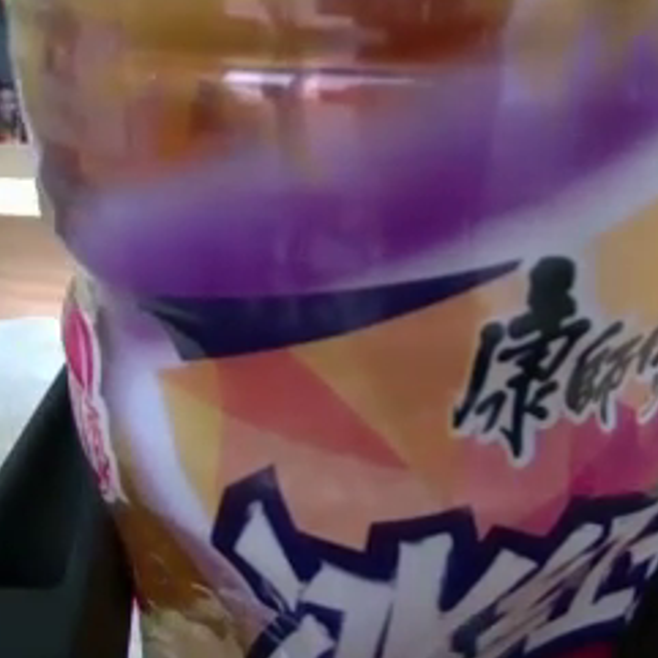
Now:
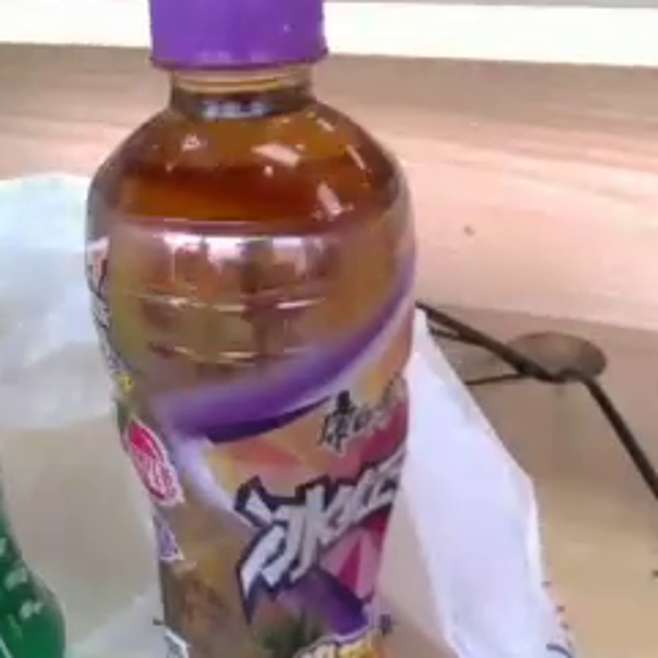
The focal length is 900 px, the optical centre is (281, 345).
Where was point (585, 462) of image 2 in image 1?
hidden
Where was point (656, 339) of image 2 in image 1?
hidden
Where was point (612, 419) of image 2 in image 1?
hidden
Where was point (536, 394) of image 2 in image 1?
hidden
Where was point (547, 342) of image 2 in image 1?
hidden
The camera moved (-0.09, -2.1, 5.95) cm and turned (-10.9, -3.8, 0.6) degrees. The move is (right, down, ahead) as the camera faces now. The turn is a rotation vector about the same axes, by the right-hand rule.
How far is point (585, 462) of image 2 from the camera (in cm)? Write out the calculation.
In image 1: hidden, so can't triangulate
Depth ≈ 36.7 cm
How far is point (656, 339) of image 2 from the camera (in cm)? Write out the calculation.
In image 1: hidden, so can't triangulate
Depth ≈ 44.3 cm
